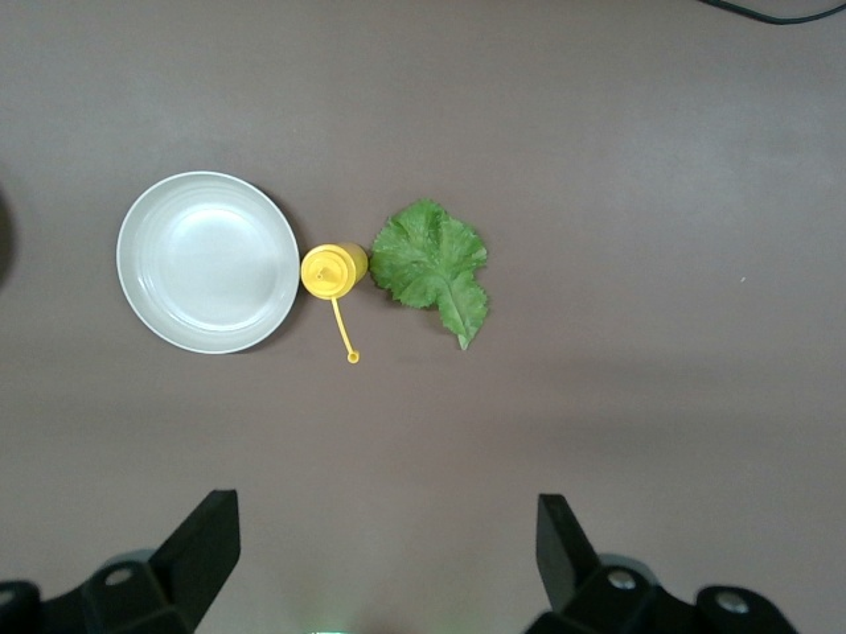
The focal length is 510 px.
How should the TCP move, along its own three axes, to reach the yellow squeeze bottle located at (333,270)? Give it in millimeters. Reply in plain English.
The TCP reaches the yellow squeeze bottle located at (333,270) after a tool-frame translation of 64 mm left, 69 mm up and 277 mm forward.

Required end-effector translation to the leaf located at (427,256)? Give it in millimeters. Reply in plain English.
Your fingertips get to the leaf located at (427,256) if you move the hand 16 mm right, 81 mm up and 418 mm forward.

